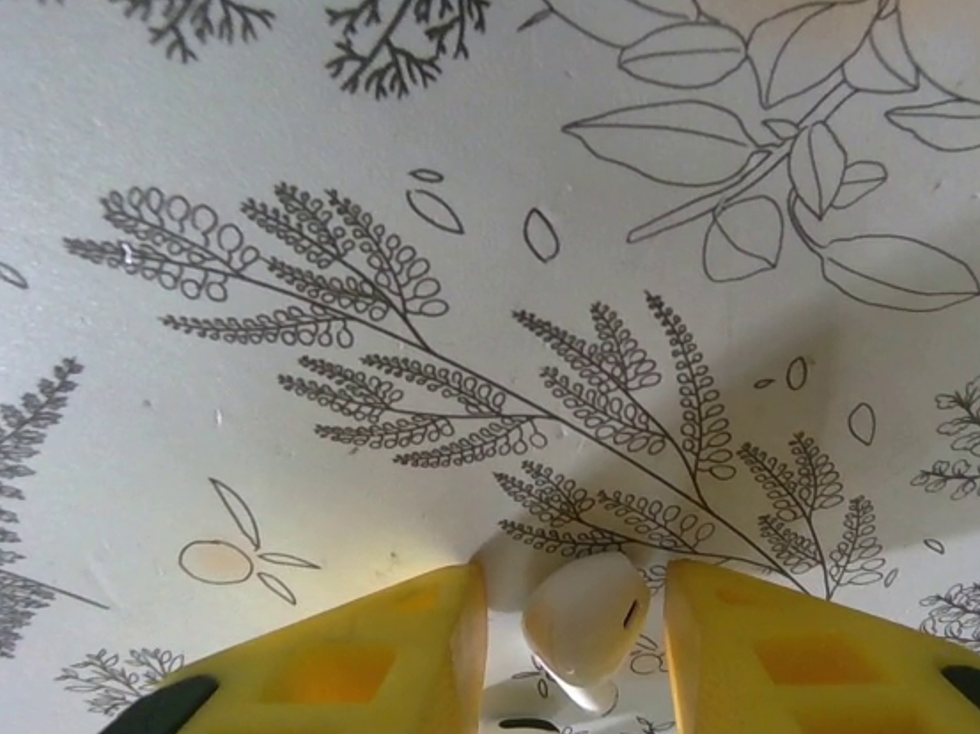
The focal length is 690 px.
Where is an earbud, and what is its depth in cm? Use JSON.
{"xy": [585, 616], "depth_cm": 8.8}
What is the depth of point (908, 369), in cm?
8.2
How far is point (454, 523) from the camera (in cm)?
8.6
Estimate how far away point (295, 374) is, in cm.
7.2
